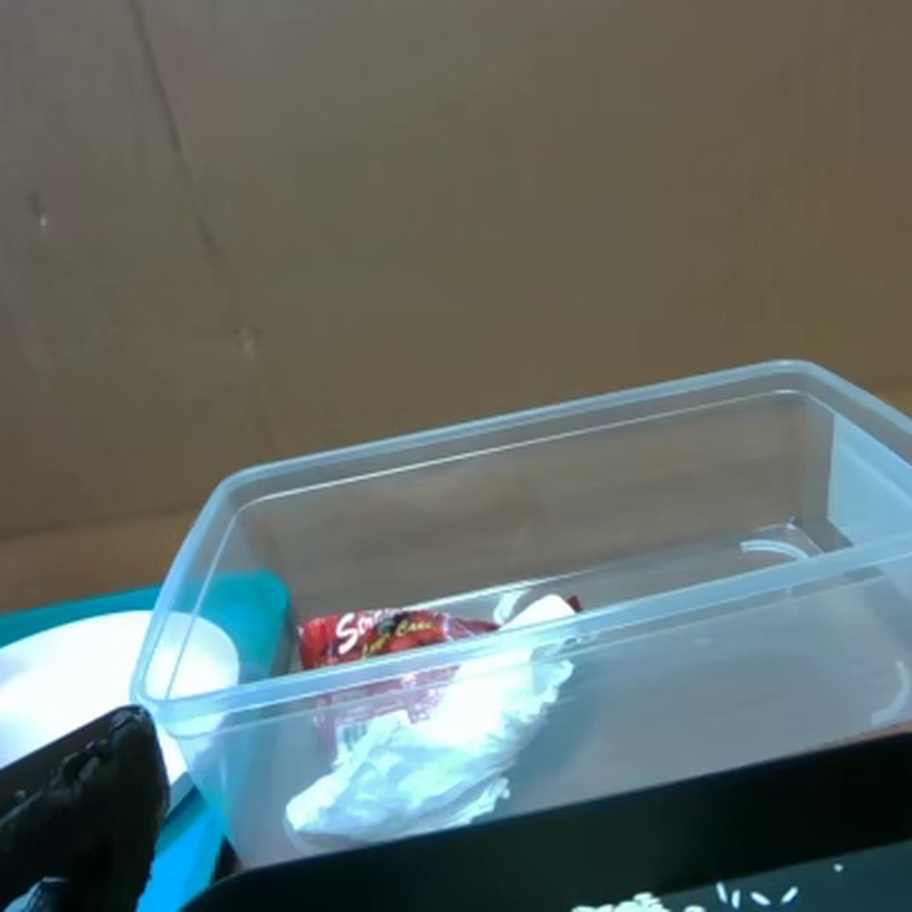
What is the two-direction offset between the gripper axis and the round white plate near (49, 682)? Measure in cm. left: 26.2cm, then down: 21.2cm
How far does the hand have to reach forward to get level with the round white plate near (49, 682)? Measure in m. 0.260m
